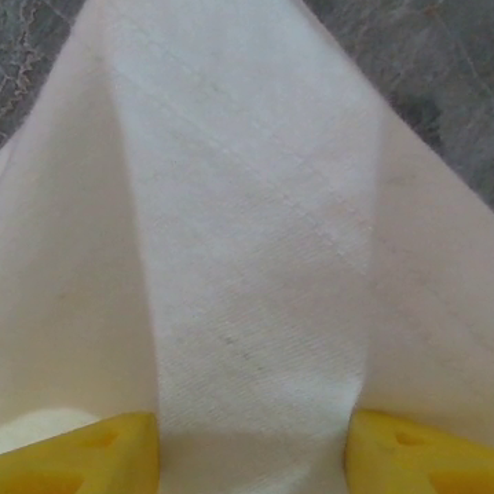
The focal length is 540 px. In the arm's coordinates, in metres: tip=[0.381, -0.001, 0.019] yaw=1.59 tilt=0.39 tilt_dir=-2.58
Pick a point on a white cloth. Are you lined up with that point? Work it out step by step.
White cloth: pixel (209, 196)
Going straight down, the gripper lands at: (256, 433)
Offset right in the picture ~ -0.008 m
Offset up in the picture ~ 0.041 m
Picture right, in the arm's axes = (cos(yaw), sin(yaw)) = (cos(1.59), sin(1.59)) = (-0.019, 1.000)
Picture up, in the arm's axes = (-sin(yaw), cos(yaw)) = (-1.000, -0.019)
Move = offset right * picture right + offset up * picture up = -0.008 * (-0.019, 1.000) + 0.041 * (-1.000, -0.019) = (-0.041, -0.009) m
Target = tip + move = (0.381, -0.001) + (-0.041, -0.009) = (0.340, -0.010) m
Length of the move = sqrt((-0.041)**2 + (-0.009)**2) = 0.042 m
Lined up (within 0.02 m)? 0.042 >= 0.02, so no
